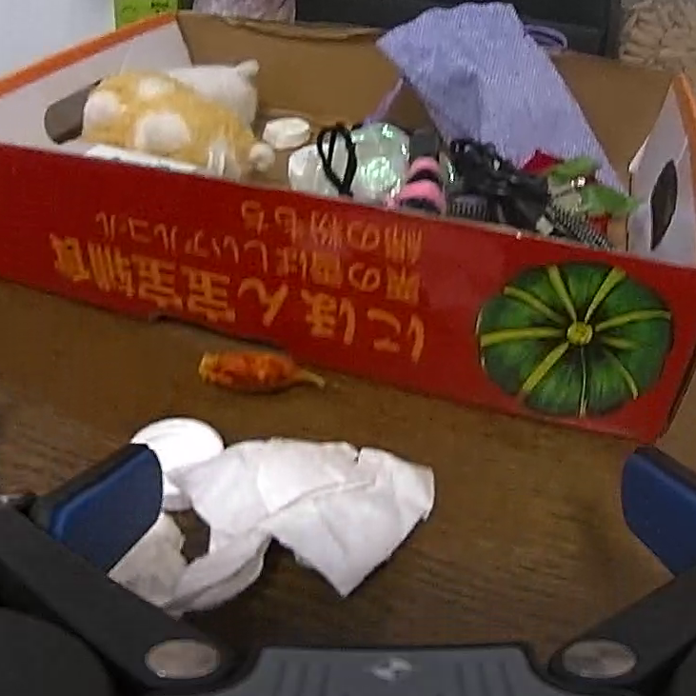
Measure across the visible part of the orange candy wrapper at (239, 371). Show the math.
Physical size ≈ 3.9 cm
Opposite edges: (198, 371), (312, 371)
Apparent size = 312 − 198 = 114 px
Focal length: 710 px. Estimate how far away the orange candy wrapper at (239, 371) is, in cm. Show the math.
Depth = focal length × physical size / apparent size = 710 × 3.9 / 114 = 24.3 cm
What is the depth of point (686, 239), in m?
0.232
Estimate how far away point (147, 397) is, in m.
0.234
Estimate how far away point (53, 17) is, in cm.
81.2
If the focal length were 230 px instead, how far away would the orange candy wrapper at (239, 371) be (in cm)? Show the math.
Depth = focal length × physical size / apparent size = 230 × 3.9 / 114 = 7.9 cm
